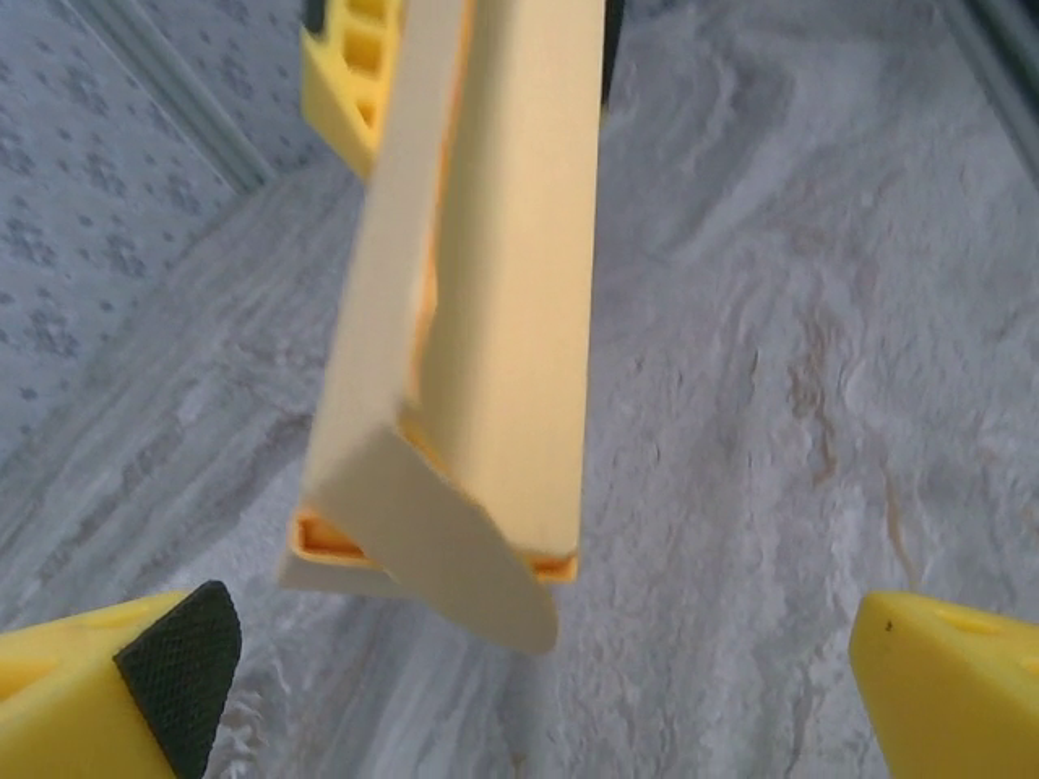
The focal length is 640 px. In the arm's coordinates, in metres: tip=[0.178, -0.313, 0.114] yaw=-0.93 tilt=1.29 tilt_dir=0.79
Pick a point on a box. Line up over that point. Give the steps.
Box: at (487, 292)
Going straight down, the gripper lands at: (536, 630)
Offset right in the picture ≈ 0.009 m (as if seen from straight overhead; perspective puts the point's pixel left of the landing spot)
Offset up in the picture ≈ 0.038 m
Picture right, in the arm's axes = (cos(yaw), sin(yaw)) = (cos(-0.93), sin(-0.93)) = (0.598, -0.802)
Picture up, in the arm's axes = (-sin(yaw), cos(yaw)) = (0.802, 0.598)
Move = offset right * picture right + offset up * picture up = 0.009 * (0.598, -0.802) + 0.038 * (0.802, 0.598) = (0.036, 0.016) m
Target = tip + move = (0.178, -0.313) + (0.036, 0.016) = (0.214, -0.297) m
Distance to move = sqrt(0.036^2 + 0.016^2) = 0.039 m
Already lined up (within 0.02 m)? 0.039 >= 0.02, so no
